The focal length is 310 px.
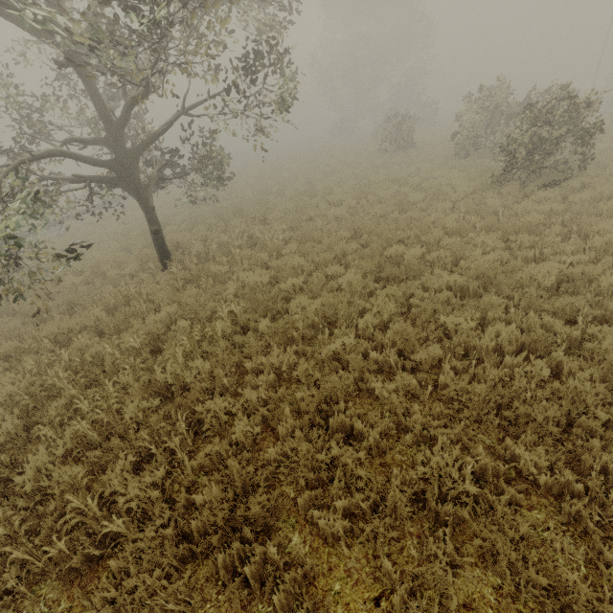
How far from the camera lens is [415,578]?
113 inches

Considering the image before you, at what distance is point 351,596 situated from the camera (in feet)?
9.32

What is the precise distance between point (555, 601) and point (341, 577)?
1.80 m

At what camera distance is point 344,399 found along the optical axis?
4.71m

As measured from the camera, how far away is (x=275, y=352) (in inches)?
213

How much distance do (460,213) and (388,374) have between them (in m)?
6.95

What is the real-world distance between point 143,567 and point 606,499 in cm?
454

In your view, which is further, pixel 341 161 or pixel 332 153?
pixel 332 153

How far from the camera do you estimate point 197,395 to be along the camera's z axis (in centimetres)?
468

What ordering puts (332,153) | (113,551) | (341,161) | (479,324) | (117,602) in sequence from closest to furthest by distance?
1. (117,602)
2. (113,551)
3. (479,324)
4. (341,161)
5. (332,153)

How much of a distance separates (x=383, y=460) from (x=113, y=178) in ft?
35.2

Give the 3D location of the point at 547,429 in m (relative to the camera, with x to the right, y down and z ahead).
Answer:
(2.80, 1.43, 3.56)

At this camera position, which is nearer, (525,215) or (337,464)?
(337,464)

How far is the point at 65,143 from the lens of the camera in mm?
10047

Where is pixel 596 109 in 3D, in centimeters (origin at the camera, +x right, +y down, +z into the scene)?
(849, -577, 898)

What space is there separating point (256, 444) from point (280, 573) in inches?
61.1

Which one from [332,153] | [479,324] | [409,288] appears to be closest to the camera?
[479,324]

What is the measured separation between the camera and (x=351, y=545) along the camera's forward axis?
3.17m

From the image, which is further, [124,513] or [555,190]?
[555,190]

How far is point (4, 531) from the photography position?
3498 mm

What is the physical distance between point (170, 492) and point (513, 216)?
10.3 meters

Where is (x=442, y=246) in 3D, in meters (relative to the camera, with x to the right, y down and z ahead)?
(3.64, -1.61, 8.23)
